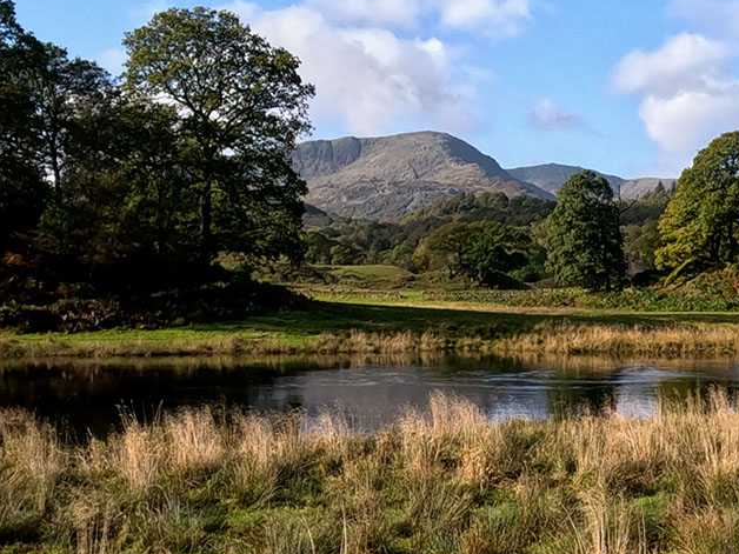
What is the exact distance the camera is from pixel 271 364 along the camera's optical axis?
1137 inches

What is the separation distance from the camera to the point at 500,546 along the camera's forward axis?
669cm

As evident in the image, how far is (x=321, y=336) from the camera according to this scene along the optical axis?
33000mm

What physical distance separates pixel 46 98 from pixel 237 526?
1334 inches

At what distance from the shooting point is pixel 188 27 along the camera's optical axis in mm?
37843

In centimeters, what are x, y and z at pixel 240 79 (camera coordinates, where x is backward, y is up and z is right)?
(-3917, 1045, -677)

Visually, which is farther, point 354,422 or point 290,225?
point 290,225

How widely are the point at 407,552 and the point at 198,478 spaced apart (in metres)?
3.82

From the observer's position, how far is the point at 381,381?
24514mm

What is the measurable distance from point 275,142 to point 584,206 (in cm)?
3355

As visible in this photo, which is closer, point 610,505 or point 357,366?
point 610,505

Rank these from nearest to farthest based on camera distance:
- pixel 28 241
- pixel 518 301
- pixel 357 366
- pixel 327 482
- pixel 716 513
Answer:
1. pixel 716 513
2. pixel 327 482
3. pixel 357 366
4. pixel 28 241
5. pixel 518 301

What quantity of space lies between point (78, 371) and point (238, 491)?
18.8 m

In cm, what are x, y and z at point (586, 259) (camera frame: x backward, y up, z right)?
(-6283, 152, 1858)

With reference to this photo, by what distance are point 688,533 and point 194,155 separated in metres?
33.6

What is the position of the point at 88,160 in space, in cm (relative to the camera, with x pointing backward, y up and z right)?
(-3477, 539, -1281)

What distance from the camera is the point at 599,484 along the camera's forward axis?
27.9 feet

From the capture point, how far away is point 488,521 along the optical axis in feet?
23.9

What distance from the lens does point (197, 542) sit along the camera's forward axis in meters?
7.44

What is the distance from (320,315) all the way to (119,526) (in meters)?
29.9

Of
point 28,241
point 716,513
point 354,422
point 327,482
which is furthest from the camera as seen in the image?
point 28,241

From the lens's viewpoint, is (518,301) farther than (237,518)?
Yes

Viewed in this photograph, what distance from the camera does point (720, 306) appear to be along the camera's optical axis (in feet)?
178
